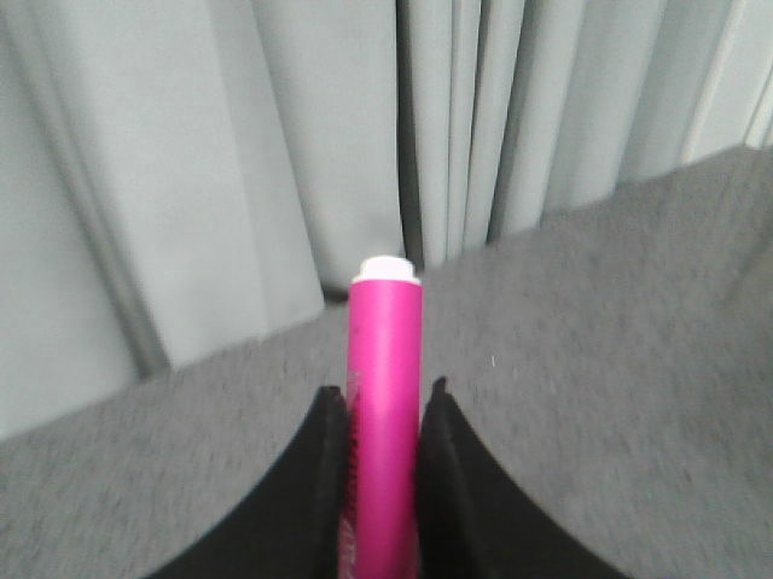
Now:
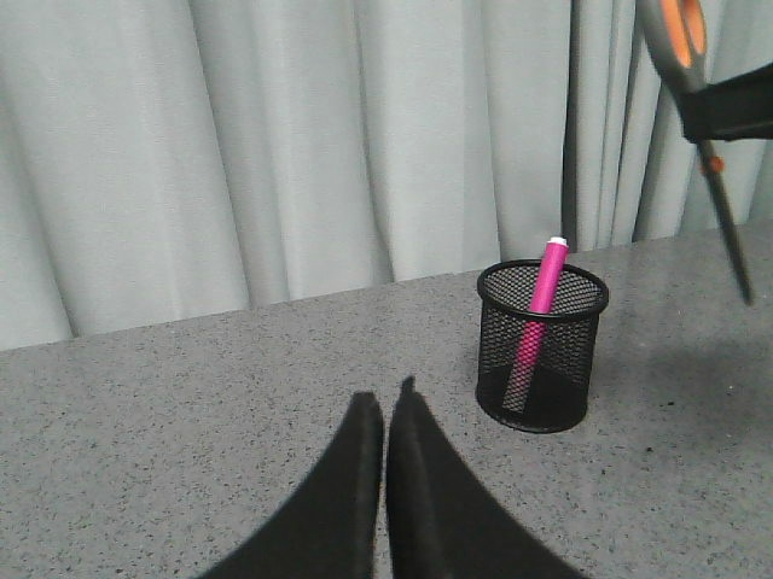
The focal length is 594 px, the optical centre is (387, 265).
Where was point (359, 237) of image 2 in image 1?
[85, 328]
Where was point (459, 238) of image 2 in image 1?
[256, 295]
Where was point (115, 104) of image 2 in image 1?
out of view
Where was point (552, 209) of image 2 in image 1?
[389, 215]
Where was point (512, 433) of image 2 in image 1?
out of view
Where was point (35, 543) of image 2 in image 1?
out of view
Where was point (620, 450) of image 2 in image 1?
out of view
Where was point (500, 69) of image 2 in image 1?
[287, 31]
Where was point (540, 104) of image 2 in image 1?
[356, 80]
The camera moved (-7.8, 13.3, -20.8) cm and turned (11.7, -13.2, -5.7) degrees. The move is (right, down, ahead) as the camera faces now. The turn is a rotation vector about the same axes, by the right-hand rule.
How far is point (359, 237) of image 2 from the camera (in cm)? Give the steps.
Same point in image 1: (85, 328)
Lens distortion: small
Corrected for the turn = (85, 328) rotated by (-11.7, 13.2, 5.7) degrees = (224, 422)
Parallax in y = 422 - 237 = 185 px
Pixels from centre = 422 - 265 = 157 px
Depth = (focal length · move down - pixels from centre · move ahead) / parallax = (594 · 13.3 - 157 · (-20.8)) / 185 = (7900.2 - (-3265.6)) / 185 = 11165.8 / 185 = 60.4 cm
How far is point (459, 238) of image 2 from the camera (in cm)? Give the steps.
Same point in image 1: (256, 295)
Lens distortion: small
Corrected for the turn = (256, 295) rotated by (-11.7, 13.2, 5.7) degrees = (385, 411)
Parallax in y = 411 - 238 = 173 px
Pixels from centre = 411 - 265 = 146 px
Depth = (focal length · move down - pixels from centre · move ahead) / parallax = (594 · 13.3 - 146 · (-20.8)) / 173 = (7900.2 - (-3036.8)) / 173 = 10937 / 173 = 63.2 cm
